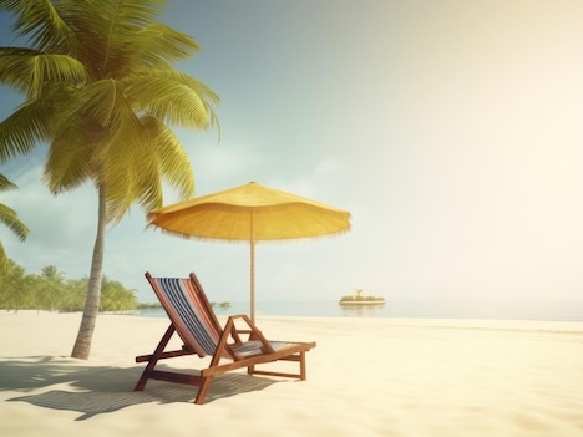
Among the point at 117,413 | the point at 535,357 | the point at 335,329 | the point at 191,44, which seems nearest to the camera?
the point at 117,413

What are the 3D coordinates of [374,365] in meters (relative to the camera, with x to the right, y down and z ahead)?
(1.15, 2.03, 5.40)

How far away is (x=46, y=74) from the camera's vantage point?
6.19 metres

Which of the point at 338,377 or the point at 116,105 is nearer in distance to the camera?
the point at 338,377

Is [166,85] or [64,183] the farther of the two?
[64,183]

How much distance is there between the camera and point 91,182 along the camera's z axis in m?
7.80

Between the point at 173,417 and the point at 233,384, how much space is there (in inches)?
55.9

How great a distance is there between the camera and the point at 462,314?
43229 mm

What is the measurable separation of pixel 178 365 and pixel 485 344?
20.1 ft

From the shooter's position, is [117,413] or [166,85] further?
[166,85]

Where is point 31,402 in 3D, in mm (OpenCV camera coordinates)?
(-2034, 1448, 3184)

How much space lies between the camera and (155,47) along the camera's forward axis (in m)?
7.02

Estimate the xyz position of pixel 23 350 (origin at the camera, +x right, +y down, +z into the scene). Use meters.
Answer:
(-4.80, 2.37, 7.27)

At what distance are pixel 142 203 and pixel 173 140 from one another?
4.77ft

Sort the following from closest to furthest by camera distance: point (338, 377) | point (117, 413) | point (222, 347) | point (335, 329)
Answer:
point (117, 413), point (222, 347), point (338, 377), point (335, 329)

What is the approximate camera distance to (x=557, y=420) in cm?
281

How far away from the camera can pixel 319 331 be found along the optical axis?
11965 millimetres

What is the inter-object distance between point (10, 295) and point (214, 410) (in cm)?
5982

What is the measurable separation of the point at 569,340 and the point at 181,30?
34.9ft

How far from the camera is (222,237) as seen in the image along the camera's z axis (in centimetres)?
639

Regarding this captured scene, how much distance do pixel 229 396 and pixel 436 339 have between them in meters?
7.00

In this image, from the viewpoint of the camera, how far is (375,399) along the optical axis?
3.52 m

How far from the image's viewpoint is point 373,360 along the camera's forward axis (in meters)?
5.86
